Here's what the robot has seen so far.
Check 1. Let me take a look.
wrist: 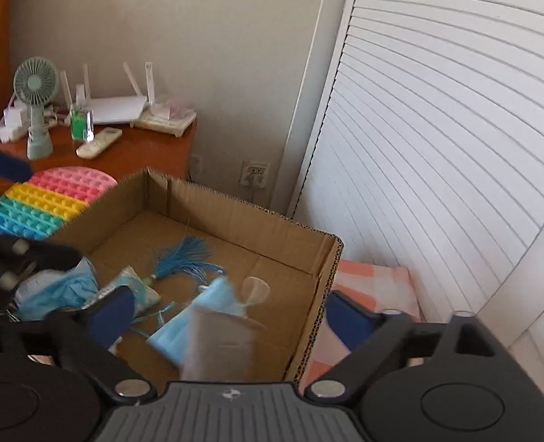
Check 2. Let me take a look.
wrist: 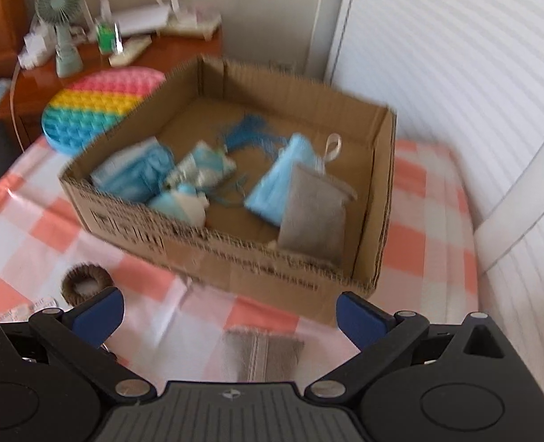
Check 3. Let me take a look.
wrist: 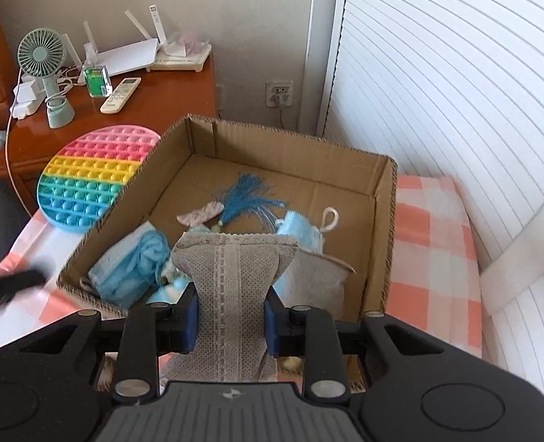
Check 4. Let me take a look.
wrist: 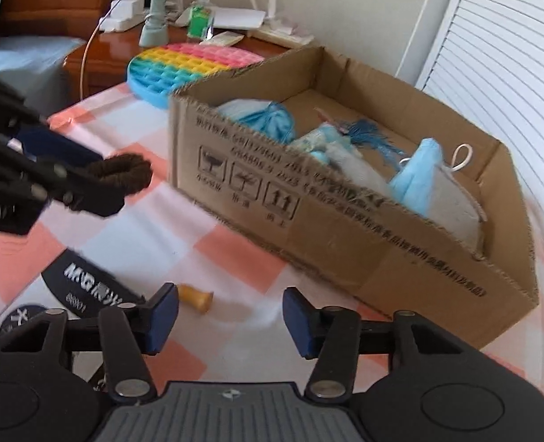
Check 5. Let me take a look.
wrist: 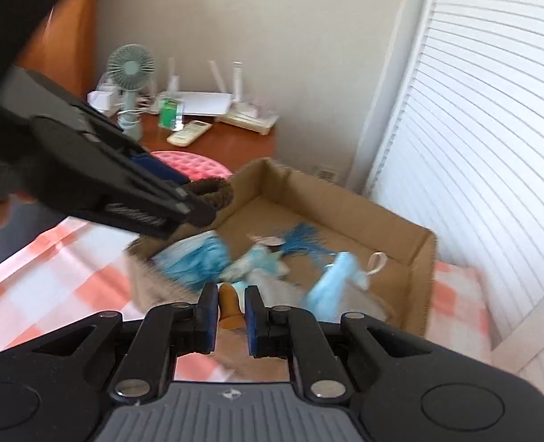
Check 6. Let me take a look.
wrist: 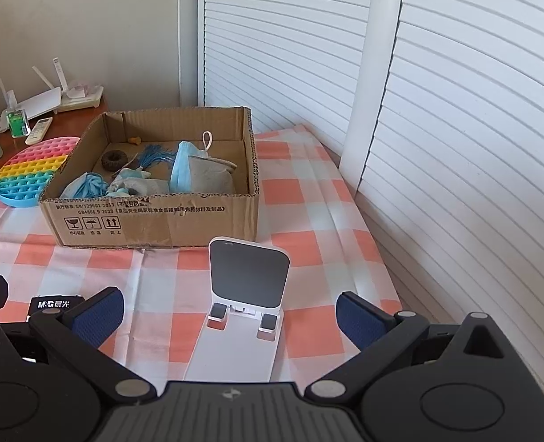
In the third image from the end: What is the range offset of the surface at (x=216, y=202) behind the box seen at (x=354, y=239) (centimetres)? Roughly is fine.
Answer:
4 cm
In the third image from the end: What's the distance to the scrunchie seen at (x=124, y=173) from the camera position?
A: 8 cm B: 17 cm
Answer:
B
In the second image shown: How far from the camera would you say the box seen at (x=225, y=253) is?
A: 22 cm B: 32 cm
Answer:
A
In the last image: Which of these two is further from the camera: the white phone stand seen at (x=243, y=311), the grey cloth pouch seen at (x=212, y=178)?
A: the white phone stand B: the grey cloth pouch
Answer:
B
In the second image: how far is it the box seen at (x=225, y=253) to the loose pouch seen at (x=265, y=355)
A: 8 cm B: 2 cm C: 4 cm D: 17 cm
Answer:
A
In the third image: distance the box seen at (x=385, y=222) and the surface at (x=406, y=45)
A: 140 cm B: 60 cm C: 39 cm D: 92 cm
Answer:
C
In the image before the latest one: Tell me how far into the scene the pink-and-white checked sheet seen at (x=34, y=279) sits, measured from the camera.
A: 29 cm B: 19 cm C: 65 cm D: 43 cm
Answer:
A
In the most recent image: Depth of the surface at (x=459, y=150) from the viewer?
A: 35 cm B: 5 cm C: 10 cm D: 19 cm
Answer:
A
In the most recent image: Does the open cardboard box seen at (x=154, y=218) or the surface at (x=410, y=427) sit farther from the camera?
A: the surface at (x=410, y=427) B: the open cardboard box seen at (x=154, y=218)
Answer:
B
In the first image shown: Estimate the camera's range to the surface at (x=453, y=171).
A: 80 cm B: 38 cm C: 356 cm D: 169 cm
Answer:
B
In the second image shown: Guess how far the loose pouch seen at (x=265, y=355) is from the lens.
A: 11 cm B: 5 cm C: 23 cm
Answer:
C
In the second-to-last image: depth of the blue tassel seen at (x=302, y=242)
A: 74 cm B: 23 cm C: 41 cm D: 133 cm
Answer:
C
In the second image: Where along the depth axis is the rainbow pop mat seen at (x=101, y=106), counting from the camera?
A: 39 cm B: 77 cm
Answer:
A
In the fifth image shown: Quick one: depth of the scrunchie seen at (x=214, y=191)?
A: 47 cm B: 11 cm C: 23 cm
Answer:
C
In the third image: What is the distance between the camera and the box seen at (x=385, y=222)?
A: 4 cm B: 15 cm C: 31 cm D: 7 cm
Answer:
C
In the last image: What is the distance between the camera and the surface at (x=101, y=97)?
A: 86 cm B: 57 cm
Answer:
A
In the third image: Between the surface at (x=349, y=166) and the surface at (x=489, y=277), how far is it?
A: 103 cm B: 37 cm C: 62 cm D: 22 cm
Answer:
D
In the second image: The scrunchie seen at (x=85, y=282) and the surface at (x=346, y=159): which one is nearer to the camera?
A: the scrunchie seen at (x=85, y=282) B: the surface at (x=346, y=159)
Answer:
A
